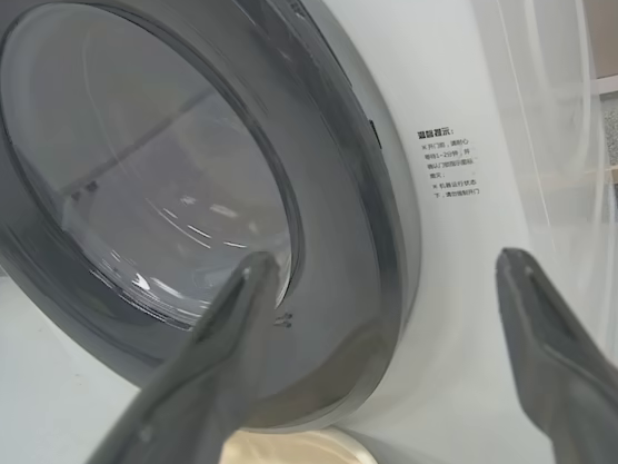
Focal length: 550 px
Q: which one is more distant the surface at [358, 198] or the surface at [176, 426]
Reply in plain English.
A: Of the surface at [358, 198] and the surface at [176, 426], the one sitting further away is the surface at [358, 198].
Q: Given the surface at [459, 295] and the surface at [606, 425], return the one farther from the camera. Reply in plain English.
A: Comparing how far the surface at [459, 295] and the surface at [606, 425] are from the camera, the farther is the surface at [459, 295].
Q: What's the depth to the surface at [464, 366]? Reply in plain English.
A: The camera depth at the surface at [464, 366] is 0.424 m.
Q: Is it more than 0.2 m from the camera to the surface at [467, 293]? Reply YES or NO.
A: YES
